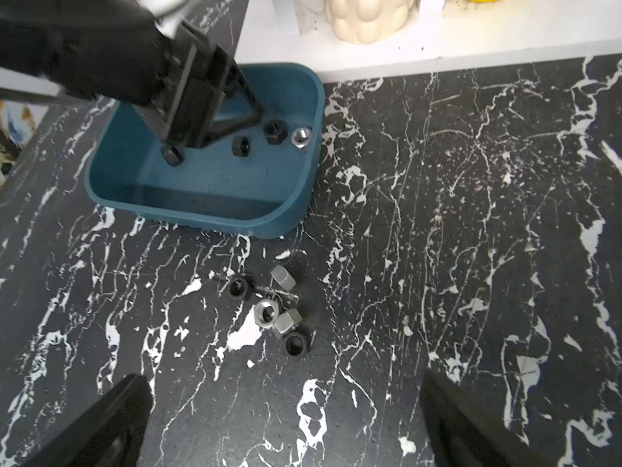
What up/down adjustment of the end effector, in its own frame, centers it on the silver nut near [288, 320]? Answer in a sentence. The up/down move of the end effector in its own frame that lines it up with the silver nut near [288, 320] is 85 mm down.
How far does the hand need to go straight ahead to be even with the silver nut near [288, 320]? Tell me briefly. Approx. 116 mm.
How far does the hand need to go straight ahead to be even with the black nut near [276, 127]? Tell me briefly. Approx. 274 mm.
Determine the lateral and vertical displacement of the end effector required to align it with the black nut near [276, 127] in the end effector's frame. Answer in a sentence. Slide 14 mm to the left and 33 mm up.
